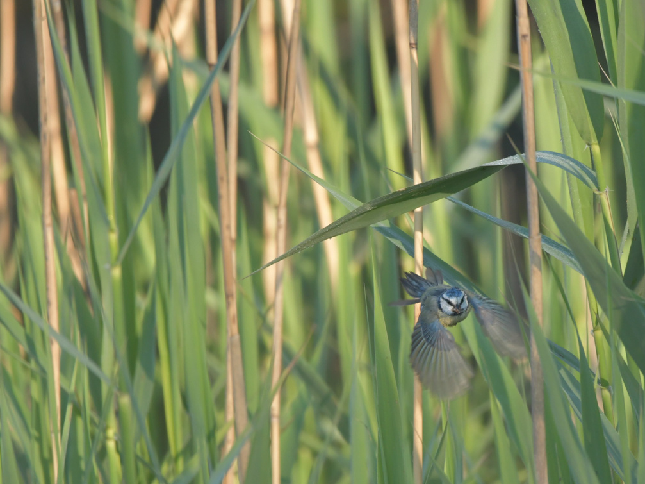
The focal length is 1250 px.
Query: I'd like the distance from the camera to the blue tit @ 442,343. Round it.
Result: About 0.79 meters.
